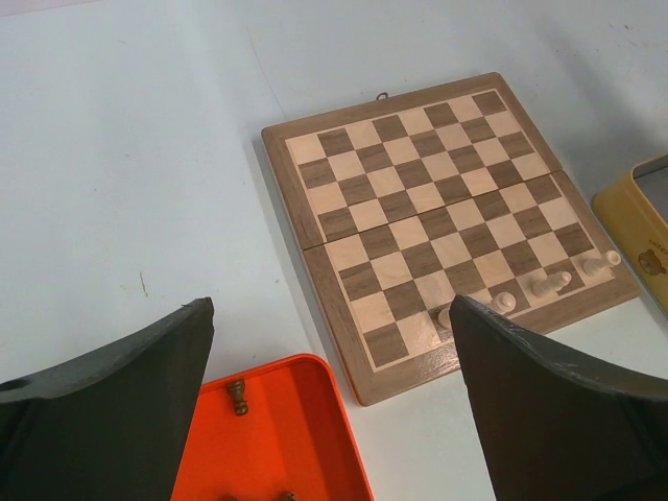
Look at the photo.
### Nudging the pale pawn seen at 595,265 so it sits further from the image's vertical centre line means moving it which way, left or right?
right

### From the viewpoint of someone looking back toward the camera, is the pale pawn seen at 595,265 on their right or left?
left

